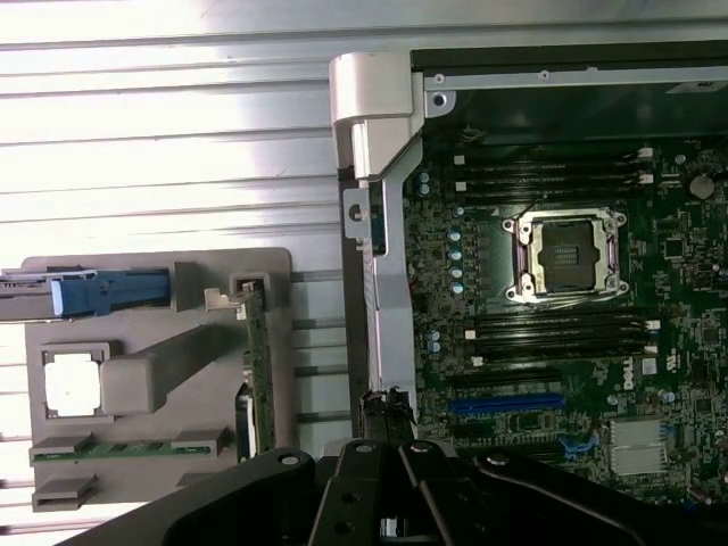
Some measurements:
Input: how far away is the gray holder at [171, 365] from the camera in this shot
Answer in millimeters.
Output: Maybe 260 millimeters.
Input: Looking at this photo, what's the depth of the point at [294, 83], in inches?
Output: The point at [294, 83] sits about 14.4 inches away.
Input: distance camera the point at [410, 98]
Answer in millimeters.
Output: Roughly 204 millimeters from the viewpoint.
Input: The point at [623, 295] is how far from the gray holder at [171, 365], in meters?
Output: I get 0.343 meters.
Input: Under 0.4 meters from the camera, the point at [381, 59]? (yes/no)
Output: yes
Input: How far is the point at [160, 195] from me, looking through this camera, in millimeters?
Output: Depth: 369 millimeters.
